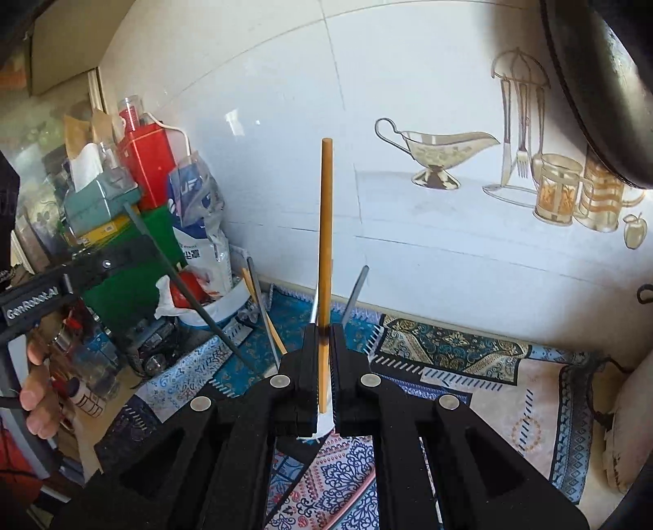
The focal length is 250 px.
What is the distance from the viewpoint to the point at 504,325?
0.291 metres

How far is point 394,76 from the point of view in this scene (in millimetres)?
194

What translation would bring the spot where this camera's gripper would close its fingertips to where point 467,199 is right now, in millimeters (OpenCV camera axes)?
(163, -113, 107)

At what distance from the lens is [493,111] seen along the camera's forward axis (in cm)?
16.3

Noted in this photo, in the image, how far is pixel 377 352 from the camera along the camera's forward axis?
388 millimetres

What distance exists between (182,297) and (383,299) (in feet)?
1.169

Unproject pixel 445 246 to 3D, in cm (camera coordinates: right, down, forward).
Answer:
(15.7, -2.9, 28.6)

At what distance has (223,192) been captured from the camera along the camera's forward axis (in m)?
0.447

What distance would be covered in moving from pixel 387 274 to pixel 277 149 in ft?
0.794

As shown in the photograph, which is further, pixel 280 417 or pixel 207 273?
pixel 207 273

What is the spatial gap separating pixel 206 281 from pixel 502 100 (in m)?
0.482

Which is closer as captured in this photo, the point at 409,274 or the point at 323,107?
the point at 323,107

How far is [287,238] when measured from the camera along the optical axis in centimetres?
43.5

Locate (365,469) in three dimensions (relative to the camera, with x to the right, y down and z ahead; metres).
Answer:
(0.058, 0.255, 0.242)

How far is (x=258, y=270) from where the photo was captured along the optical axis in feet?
1.779

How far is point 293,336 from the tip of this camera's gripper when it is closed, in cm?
33.4

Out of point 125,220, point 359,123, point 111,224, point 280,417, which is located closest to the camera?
point 280,417

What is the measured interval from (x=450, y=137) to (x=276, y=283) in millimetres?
411

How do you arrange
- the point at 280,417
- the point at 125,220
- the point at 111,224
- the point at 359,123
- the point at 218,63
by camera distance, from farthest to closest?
the point at 125,220, the point at 111,224, the point at 218,63, the point at 359,123, the point at 280,417

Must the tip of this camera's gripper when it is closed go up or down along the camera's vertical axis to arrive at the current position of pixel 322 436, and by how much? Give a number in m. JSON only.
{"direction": "down", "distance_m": 0.193}

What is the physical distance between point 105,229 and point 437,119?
25.13 inches

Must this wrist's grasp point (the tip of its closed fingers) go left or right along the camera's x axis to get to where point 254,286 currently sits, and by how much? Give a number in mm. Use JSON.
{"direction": "left", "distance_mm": 77}

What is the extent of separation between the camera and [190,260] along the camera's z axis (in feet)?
1.270

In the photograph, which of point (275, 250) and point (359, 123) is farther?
point (275, 250)

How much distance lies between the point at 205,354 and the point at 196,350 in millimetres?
20

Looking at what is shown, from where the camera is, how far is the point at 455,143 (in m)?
0.208

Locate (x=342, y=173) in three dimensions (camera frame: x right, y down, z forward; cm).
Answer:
(2.9, -12.3, 30.4)
